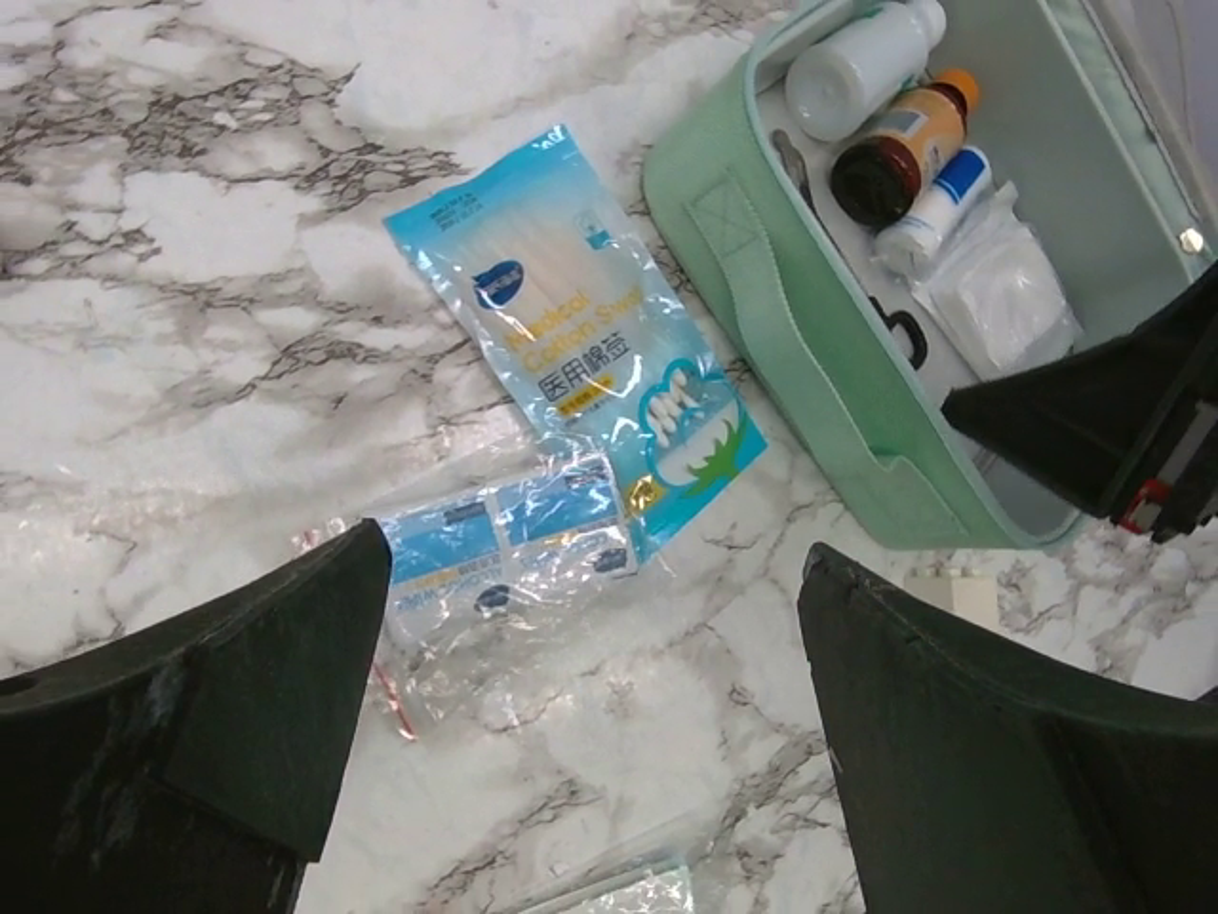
> In three-dimensional space, how far apart are the brown bottle seen at [878, 179] and the light-blue cotton-swab packet seen at [530, 248]? Use cm. Format: JSON
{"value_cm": 18.3}
> I need the width of the brown bottle seen at [878, 179]. Use cm. Format: JSON
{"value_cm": 4.0}
> What's the end-to-end length of the light-blue cotton-swab packet seen at [530, 248]? Use cm. Format: JSON
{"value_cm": 17.4}
> Which of the brown bottle seen at [878, 179] and the light-blue cotton-swab packet seen at [530, 248] is the camera farther from? Format: JSON
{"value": "brown bottle"}
> Give me the range from the camera to the white bottle seen at [847, 75]. Use cm. Format: JSON
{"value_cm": 35.3}
